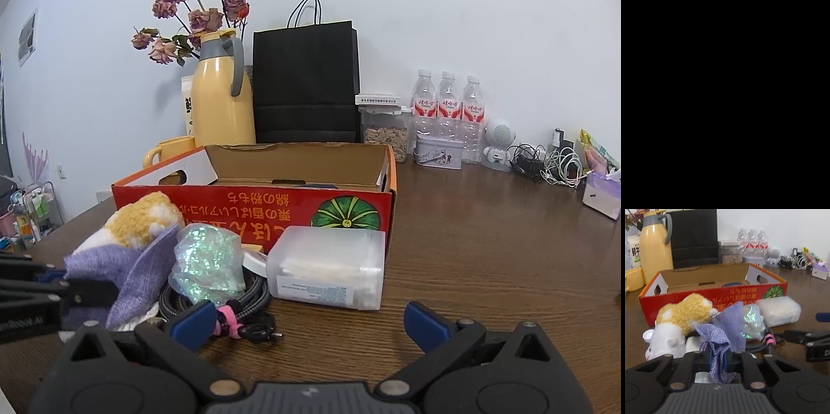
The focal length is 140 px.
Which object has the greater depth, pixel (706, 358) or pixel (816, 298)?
pixel (816, 298)

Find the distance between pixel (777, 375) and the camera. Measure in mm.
67 mm

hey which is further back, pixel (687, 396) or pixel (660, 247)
pixel (660, 247)

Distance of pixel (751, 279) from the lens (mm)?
468 mm

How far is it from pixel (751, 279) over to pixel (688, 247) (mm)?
353 mm

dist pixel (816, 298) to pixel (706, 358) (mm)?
464 mm

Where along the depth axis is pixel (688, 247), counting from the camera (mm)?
590 mm

